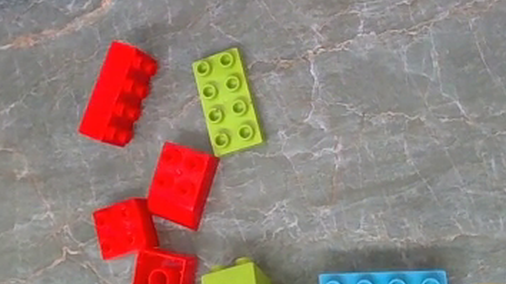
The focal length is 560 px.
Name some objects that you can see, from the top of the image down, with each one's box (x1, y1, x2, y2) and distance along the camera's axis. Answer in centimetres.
- red toy brick: [79, 41, 157, 147], 35.3 cm
- green toy brick: [193, 47, 263, 157], 34.6 cm
- red toy brick: [147, 143, 219, 230], 34.1 cm
- red toy brick: [93, 198, 159, 260], 34.6 cm

